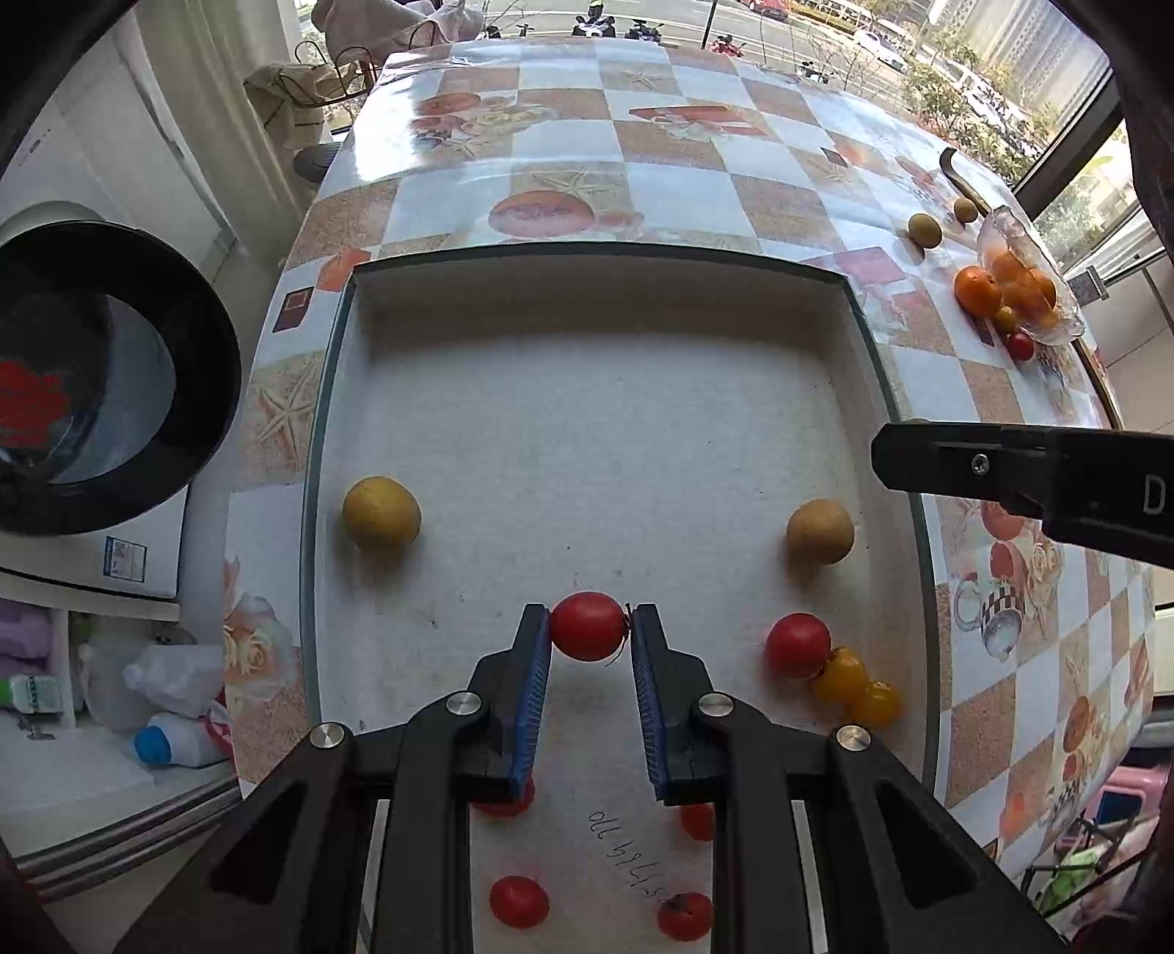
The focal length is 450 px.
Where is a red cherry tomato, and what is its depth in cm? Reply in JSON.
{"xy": [588, 626], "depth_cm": 11.5}
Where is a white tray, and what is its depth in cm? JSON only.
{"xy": [588, 412], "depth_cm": 16.7}
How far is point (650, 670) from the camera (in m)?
0.089
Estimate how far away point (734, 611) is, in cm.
15.2
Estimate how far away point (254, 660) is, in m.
0.136
